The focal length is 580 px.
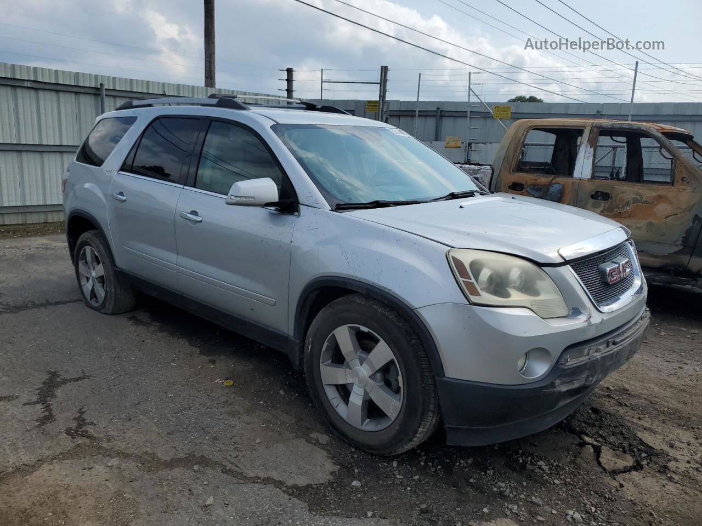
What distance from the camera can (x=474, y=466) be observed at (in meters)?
3.07

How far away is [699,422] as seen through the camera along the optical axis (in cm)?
364

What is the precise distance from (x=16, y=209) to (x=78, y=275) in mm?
5439

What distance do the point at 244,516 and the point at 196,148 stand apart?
2602 millimetres

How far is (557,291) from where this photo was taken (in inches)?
108

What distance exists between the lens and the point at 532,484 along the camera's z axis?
2.91 m

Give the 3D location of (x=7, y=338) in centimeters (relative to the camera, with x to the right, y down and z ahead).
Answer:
(-282, 62, 475)

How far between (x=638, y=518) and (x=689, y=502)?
1.12ft

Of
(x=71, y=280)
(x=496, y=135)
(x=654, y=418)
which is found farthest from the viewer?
(x=496, y=135)

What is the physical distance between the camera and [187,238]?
13.3 ft

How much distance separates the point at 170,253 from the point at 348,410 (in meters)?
1.94

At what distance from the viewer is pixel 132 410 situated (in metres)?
3.57

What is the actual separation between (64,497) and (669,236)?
561 cm

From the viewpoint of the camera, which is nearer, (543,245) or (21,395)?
(543,245)

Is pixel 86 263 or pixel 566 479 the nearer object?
pixel 566 479

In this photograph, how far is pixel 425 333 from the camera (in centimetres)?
270

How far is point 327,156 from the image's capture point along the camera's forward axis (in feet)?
12.2

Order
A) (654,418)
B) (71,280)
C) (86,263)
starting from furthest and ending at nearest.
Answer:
(71,280) → (86,263) → (654,418)

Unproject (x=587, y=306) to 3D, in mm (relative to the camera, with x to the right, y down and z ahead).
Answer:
(1136, 210, 2789)

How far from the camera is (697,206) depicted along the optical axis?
5.62m

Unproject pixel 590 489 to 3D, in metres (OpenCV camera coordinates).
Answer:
(1.19, 1.12, 2.87)

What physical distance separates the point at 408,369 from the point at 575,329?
0.80 meters

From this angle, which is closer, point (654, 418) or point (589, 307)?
point (589, 307)
